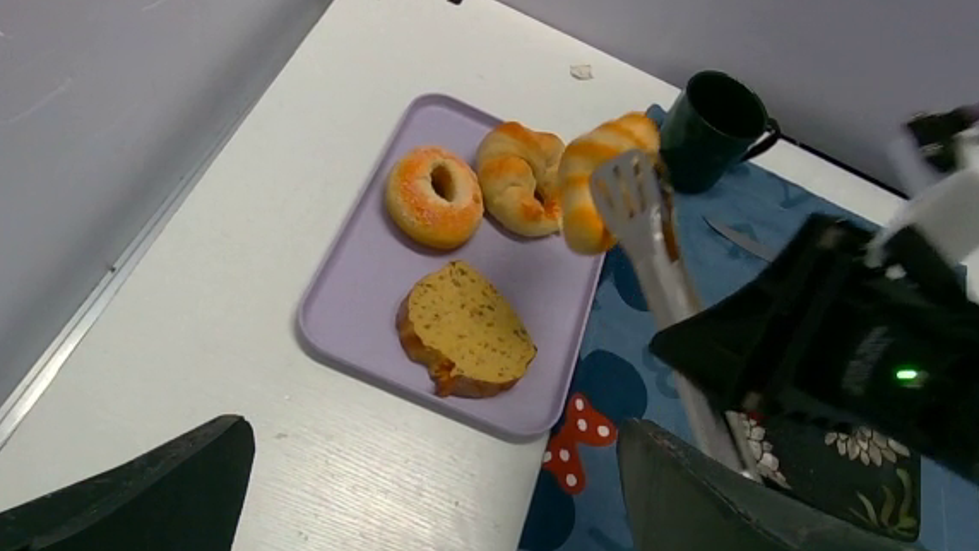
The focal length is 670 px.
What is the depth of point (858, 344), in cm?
28.0
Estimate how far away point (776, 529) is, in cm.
8.3
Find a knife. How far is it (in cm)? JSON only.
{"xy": [752, 247], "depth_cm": 68.1}
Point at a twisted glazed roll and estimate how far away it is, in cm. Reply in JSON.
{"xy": [516, 158], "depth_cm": 59.2}
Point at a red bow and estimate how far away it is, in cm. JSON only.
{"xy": [584, 426], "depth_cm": 54.1}
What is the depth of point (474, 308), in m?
0.536
